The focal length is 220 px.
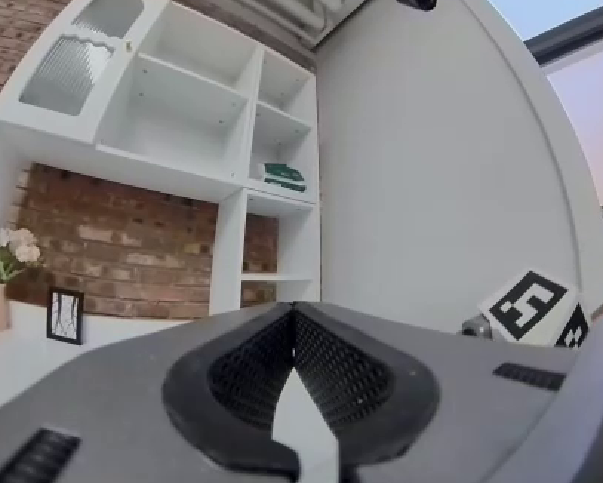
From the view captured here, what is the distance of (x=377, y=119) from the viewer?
3.218ft

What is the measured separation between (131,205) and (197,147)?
0.334m

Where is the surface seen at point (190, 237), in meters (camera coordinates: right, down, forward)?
(-0.426, -0.002, 0.815)

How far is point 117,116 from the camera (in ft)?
1.580

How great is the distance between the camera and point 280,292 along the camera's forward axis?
0.926 metres

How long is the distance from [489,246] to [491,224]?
7.4cm

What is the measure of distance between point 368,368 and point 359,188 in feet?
3.515

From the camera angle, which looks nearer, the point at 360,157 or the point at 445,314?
the point at 445,314

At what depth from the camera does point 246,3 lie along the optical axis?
877 mm

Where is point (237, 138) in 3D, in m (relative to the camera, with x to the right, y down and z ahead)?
(-0.221, -0.348, 0.690)

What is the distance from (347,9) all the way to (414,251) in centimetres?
164.4

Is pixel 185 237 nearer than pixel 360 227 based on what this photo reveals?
Yes

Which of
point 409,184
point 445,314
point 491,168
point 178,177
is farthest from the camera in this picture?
point 409,184

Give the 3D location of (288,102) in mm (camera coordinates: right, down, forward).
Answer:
(-67, -711, 1003)

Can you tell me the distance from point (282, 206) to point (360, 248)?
18.13 inches

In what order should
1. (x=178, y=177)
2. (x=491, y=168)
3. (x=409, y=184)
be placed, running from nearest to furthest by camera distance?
(x=178, y=177) → (x=491, y=168) → (x=409, y=184)

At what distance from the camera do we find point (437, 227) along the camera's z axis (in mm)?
776

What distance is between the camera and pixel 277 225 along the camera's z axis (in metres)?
1.057

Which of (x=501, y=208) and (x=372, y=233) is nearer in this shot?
(x=501, y=208)

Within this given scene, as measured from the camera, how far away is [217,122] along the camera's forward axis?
77.8cm

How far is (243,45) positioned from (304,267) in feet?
3.127

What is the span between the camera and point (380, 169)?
974 mm

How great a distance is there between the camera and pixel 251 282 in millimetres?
970
